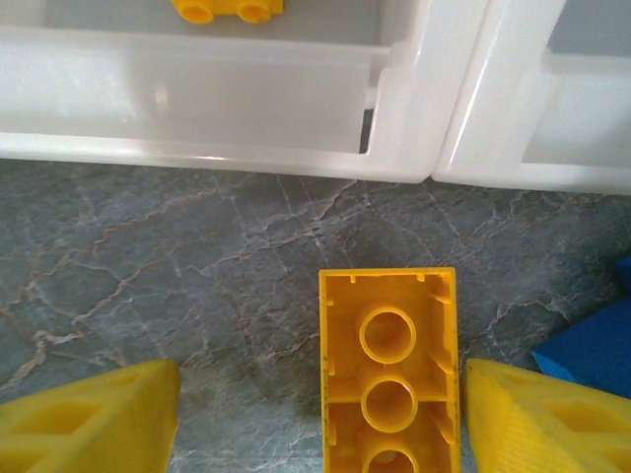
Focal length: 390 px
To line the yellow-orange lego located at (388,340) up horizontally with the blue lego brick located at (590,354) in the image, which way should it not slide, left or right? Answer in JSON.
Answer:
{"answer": "left"}
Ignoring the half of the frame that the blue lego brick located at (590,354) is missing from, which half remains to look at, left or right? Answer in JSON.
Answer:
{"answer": "right"}
